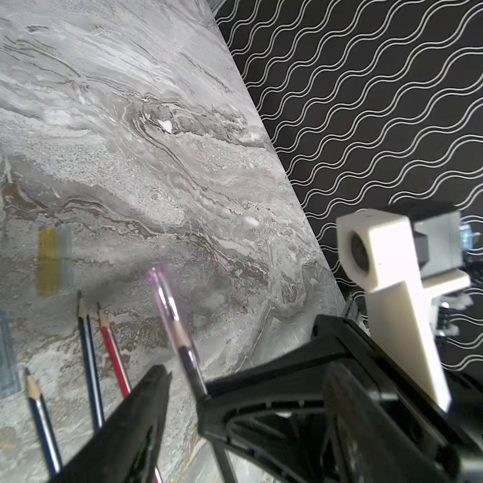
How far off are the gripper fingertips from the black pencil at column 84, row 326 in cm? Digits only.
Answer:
16.0
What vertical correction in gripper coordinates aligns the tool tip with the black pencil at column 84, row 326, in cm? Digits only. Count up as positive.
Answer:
-6.2
